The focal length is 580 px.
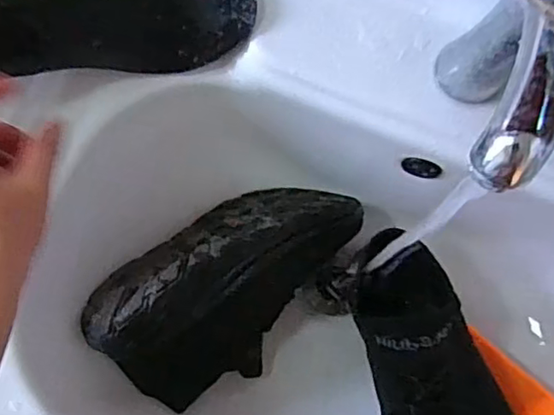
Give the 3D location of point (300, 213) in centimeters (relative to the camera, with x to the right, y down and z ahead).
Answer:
(1.3, 0.5, 46.8)

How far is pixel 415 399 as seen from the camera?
43.2 centimetres

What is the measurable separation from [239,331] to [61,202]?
0.588 ft

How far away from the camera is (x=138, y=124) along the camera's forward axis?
449 millimetres

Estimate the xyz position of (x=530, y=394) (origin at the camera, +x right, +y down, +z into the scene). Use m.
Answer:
(0.192, 0.150, 0.500)

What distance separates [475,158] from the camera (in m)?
0.319

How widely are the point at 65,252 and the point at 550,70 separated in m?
0.329

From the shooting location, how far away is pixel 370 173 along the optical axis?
0.512 m

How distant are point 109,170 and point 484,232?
0.330 m

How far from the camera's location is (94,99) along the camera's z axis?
0.433m

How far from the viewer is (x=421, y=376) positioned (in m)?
0.436

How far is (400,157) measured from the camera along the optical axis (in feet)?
1.588

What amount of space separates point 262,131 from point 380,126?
0.374 feet

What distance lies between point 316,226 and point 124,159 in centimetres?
16.2

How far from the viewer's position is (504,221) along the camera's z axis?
1.778 feet

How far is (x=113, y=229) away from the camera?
0.455m

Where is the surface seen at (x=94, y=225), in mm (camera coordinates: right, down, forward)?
(-147, 14, 442)

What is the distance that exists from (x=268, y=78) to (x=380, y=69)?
8.2 centimetres
